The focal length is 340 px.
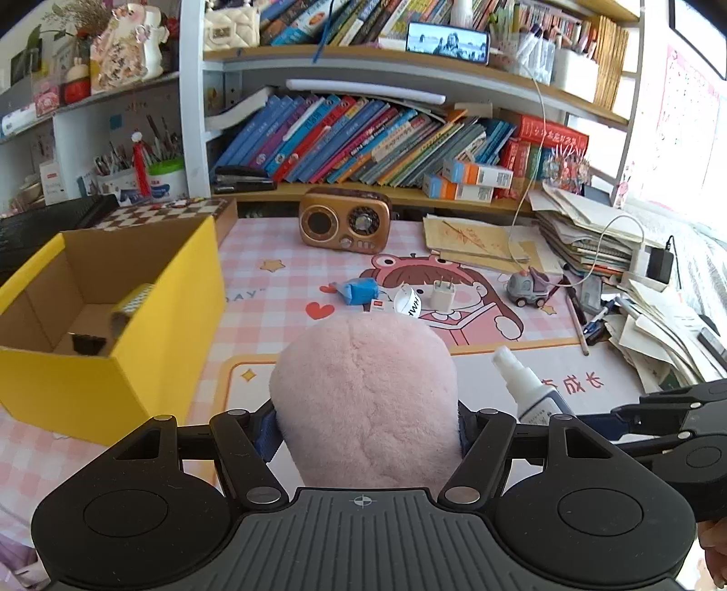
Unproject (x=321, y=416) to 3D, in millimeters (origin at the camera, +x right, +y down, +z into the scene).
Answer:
(-14, 33, 105)

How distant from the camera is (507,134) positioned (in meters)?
0.612

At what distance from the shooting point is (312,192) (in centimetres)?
47.9

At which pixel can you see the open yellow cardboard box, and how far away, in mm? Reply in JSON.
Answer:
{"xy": [136, 355], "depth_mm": 183}

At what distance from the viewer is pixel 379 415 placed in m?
0.102

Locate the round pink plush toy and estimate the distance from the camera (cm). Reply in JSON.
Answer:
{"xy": [363, 400], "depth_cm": 10.5}

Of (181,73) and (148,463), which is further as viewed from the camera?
(181,73)

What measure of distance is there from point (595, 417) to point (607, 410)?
171 mm

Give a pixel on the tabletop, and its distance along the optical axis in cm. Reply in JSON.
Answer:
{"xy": [272, 291], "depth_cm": 42.1}

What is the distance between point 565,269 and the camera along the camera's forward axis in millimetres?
537

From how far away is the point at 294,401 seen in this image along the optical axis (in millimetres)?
110

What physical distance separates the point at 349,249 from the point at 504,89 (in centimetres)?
51.4

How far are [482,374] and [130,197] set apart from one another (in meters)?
0.813

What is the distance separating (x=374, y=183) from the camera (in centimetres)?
68.0

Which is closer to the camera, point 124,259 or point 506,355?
point 506,355

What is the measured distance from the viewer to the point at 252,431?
0.316ft

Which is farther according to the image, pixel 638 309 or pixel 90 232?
pixel 638 309

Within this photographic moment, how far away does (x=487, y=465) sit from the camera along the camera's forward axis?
6.9 cm

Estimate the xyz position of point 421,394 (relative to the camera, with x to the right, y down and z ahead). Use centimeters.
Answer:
(1.8, 2.6, 10.6)

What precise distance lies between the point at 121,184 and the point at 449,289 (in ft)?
2.631
